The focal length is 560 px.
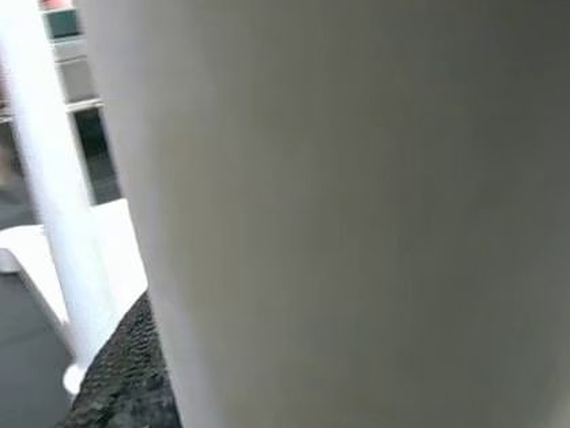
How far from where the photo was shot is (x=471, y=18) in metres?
0.043

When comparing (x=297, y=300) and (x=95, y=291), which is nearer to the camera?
(x=297, y=300)

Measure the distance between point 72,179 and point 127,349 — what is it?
0.798 ft

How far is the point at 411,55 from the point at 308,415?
0.135ft

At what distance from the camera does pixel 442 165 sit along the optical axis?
0.048m

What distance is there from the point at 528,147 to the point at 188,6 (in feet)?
0.103

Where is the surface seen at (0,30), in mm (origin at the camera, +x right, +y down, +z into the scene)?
(-135, -87, 259)

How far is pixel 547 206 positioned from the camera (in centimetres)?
4.9

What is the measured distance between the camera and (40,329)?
50.8 centimetres

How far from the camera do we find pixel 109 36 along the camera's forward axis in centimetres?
5.2

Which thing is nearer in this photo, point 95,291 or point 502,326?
point 502,326

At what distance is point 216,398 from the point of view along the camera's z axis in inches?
2.63

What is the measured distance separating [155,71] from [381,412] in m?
0.043

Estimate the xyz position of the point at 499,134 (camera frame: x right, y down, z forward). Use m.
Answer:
(0.018, -0.007, 0.046)

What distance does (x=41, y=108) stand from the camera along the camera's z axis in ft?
0.909

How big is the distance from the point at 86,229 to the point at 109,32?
0.893ft

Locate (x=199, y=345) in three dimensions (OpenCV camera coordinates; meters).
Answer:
(-0.010, 0.015, 0.065)

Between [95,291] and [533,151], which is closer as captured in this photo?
[533,151]

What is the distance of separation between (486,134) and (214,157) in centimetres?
2.4

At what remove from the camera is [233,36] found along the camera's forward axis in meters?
0.046

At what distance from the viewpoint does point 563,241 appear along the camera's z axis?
5.1 cm
